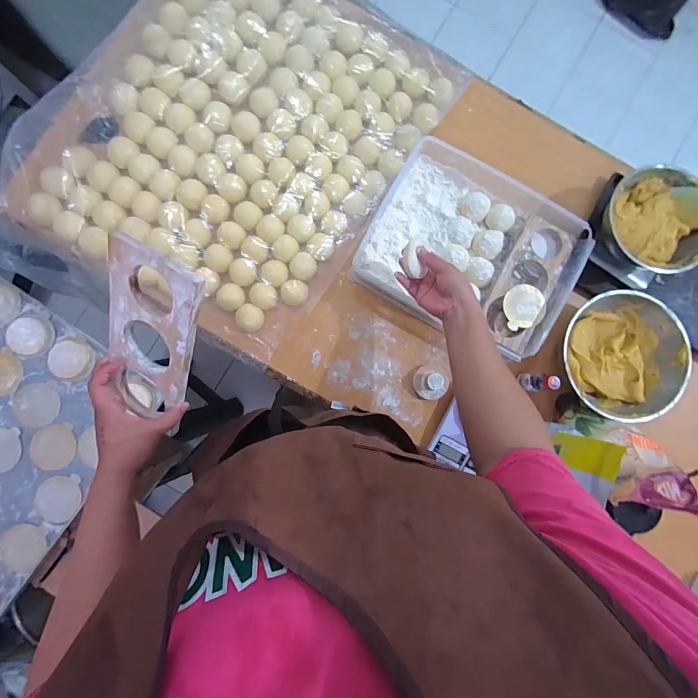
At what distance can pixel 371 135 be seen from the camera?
626 millimetres

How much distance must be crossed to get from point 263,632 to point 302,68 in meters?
0.84

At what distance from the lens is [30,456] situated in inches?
22.86

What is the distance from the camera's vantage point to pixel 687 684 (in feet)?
0.48

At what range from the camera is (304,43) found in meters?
0.65

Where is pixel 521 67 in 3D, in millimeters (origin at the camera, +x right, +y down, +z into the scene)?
(858, -1400, 1636)

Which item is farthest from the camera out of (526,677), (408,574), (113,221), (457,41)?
(457,41)

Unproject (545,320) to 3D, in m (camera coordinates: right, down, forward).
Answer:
(0.354, -0.051, 0.593)

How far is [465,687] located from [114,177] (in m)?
0.82

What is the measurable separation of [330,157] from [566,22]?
1.83 metres

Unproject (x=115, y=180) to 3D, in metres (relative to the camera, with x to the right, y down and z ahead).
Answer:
(-0.433, -0.313, 0.609)

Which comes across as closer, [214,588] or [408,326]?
[214,588]

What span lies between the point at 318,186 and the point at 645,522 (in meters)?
0.78

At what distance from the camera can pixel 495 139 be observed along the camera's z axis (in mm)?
682

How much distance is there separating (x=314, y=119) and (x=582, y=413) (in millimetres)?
738

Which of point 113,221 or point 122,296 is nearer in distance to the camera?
point 122,296

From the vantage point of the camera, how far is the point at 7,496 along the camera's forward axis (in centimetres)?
57.2

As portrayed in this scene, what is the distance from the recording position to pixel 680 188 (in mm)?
589

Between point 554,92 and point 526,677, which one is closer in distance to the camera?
point 526,677

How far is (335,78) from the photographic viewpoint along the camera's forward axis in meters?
0.64

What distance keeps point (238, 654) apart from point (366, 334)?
19.60 inches

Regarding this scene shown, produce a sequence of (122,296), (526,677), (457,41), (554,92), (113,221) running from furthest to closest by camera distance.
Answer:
(554,92)
(457,41)
(113,221)
(122,296)
(526,677)

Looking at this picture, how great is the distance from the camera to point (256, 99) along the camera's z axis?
2.073 feet
